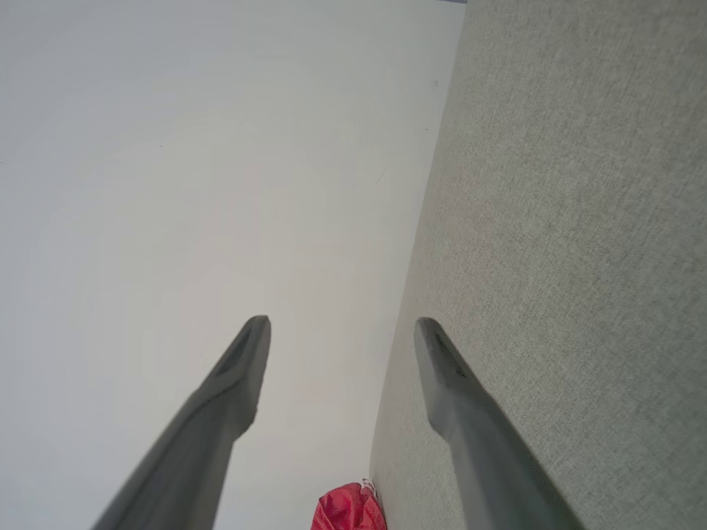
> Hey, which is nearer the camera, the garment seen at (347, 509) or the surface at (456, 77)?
The surface at (456, 77).
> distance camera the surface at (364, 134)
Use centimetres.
56.9 centimetres.
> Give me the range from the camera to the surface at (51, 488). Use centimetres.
87.9 centimetres.
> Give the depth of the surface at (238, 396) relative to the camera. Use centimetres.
8.2 centimetres.
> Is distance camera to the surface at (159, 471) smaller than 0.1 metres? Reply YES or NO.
YES.
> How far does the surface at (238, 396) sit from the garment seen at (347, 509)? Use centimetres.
52.9 centimetres.
